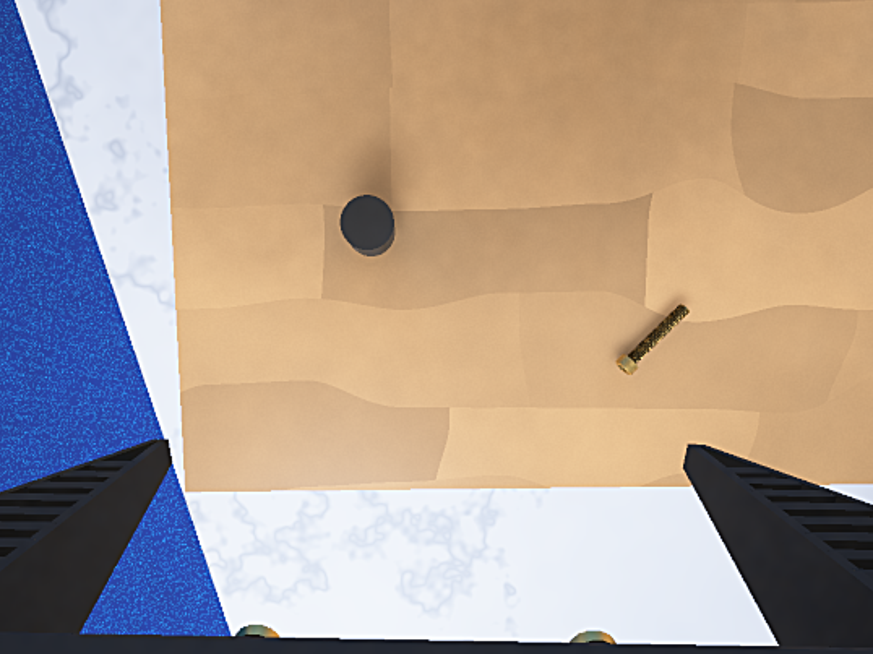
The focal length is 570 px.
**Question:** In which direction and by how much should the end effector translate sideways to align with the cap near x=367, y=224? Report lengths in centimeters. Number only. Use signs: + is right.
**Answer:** -2.0

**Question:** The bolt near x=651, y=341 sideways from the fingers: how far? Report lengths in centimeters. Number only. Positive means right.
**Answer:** +8.5

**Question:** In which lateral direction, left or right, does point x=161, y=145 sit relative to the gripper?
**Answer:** left

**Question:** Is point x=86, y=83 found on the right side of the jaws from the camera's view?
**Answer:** no

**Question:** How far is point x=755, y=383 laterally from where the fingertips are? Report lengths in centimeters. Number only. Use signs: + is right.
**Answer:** +13.0

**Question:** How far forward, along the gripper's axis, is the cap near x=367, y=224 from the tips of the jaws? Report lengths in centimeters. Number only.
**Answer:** 9.0

